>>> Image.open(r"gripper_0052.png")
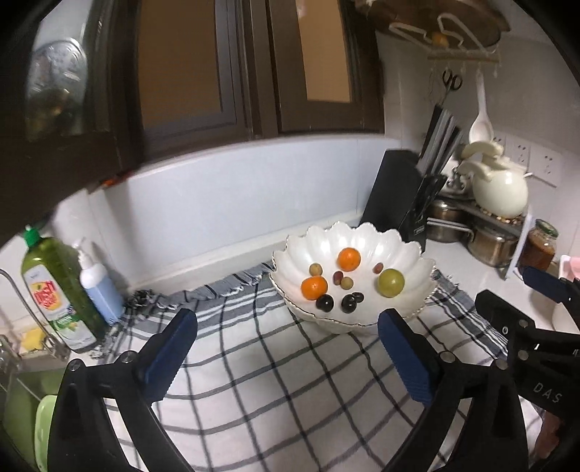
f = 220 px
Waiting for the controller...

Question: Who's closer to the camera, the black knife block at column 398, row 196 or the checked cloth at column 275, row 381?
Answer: checked cloth

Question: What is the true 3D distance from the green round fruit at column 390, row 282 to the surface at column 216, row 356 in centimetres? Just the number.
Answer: 29.9

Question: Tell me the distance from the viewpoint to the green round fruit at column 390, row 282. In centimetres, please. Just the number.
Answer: 33.8

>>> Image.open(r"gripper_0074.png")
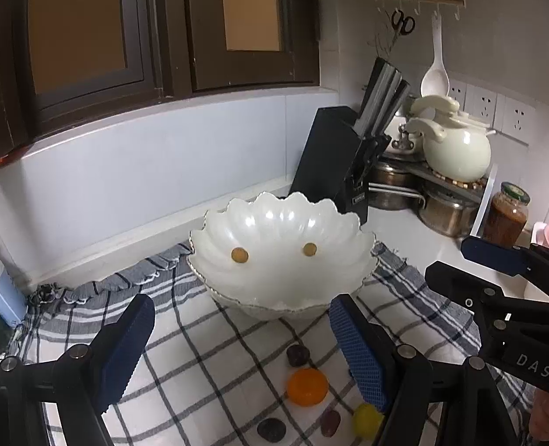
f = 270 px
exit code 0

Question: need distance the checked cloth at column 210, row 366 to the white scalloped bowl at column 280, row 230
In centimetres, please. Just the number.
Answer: 28.3

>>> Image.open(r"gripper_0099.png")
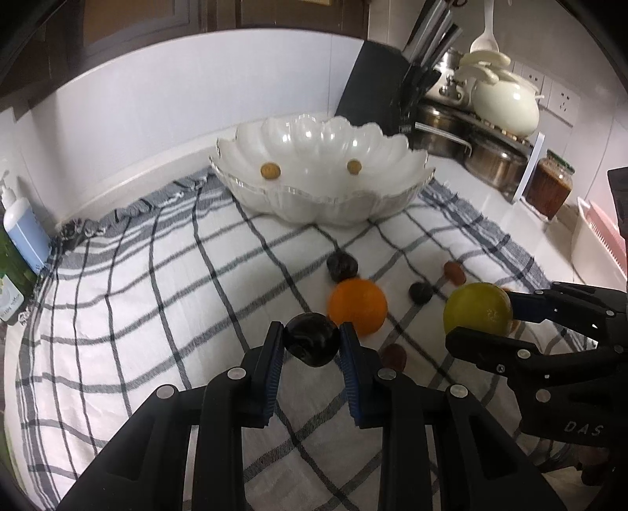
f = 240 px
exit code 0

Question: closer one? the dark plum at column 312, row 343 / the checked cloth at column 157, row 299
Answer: dark plum

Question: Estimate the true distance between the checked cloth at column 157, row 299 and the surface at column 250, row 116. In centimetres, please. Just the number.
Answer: 35.3

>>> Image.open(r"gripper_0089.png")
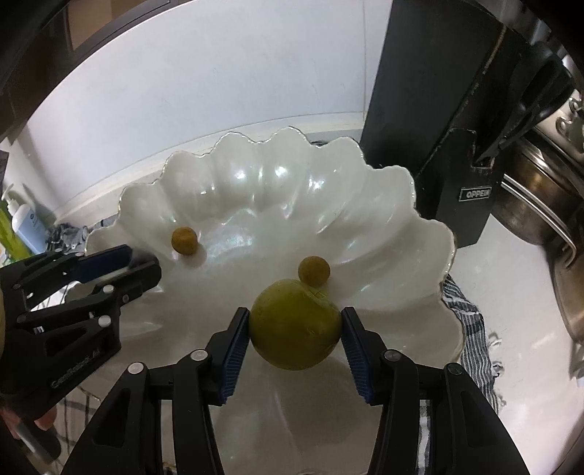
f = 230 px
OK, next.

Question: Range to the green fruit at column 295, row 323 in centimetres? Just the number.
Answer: 9.9

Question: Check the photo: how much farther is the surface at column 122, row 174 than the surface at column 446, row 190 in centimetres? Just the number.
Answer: 11.5

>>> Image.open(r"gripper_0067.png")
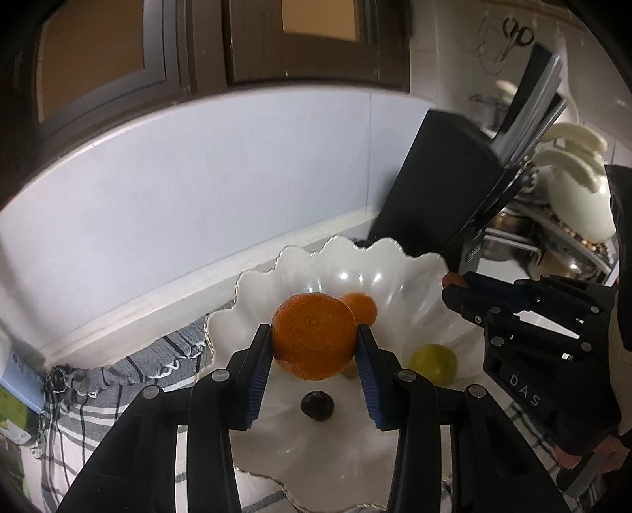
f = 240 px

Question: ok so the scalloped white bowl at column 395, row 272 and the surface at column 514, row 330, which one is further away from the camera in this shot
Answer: scalloped white bowl at column 395, row 272

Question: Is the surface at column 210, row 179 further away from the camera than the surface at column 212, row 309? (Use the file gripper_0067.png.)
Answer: no

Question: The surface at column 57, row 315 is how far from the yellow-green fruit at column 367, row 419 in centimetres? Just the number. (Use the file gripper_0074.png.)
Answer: 44.4

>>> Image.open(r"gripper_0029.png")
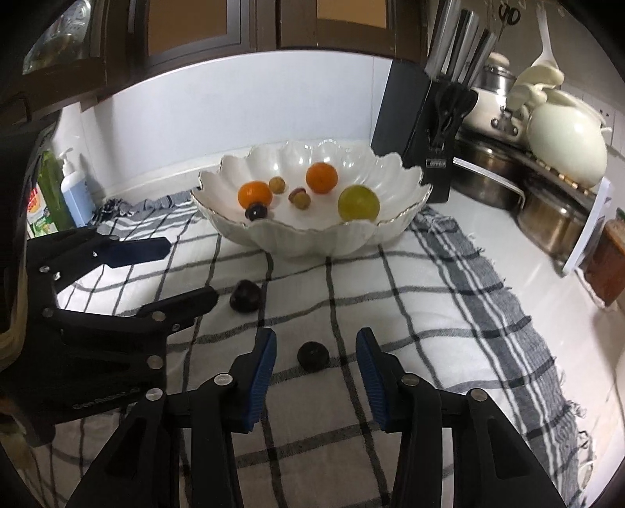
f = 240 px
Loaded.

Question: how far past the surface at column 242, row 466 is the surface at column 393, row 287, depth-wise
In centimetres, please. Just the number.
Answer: 11.2

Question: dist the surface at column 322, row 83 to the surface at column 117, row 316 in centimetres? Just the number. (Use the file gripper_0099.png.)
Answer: 53.3

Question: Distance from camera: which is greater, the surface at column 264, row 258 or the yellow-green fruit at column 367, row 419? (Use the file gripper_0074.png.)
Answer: surface at column 264, row 258

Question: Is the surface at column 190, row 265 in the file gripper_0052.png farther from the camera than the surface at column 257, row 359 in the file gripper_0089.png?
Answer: yes

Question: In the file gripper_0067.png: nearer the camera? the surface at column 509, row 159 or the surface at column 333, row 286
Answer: surface at column 509, row 159

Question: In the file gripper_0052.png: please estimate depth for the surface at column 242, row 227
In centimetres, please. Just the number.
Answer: 45.2

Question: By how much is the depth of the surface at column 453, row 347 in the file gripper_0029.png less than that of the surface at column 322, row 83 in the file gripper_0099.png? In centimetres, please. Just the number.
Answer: 23.3

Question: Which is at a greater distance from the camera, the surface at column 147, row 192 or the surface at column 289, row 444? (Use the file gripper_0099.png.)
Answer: surface at column 147, row 192

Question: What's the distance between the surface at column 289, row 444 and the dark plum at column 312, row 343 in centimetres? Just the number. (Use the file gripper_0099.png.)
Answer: 8.3

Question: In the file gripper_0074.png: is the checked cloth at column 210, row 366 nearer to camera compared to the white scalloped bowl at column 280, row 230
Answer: yes

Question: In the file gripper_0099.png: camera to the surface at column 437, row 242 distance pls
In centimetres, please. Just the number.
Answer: 26.0

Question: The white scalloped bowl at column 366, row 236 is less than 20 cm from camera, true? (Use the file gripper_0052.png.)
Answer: no

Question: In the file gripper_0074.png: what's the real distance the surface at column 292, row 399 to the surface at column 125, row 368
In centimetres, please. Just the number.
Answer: 22.8

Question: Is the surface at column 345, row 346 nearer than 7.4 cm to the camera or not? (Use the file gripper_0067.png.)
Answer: no

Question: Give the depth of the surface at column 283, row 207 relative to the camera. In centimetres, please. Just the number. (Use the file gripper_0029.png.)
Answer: 31.9

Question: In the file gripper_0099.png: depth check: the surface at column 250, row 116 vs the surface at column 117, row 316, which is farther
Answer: surface at column 250, row 116

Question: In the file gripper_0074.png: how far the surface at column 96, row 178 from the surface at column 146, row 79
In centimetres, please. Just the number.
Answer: 25.3

